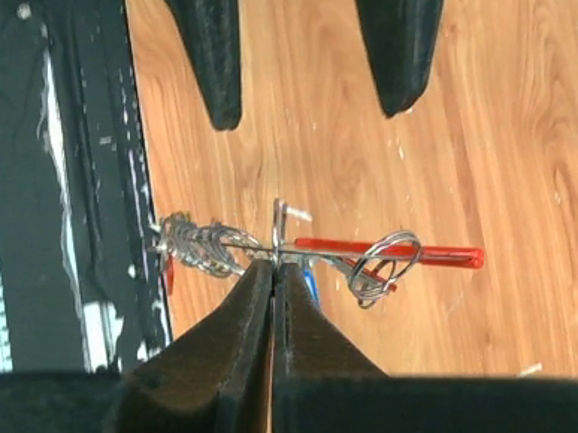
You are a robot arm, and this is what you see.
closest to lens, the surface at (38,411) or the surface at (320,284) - the surface at (38,411)
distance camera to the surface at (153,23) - 470 mm
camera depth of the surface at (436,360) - 490 mm
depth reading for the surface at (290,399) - 34 mm
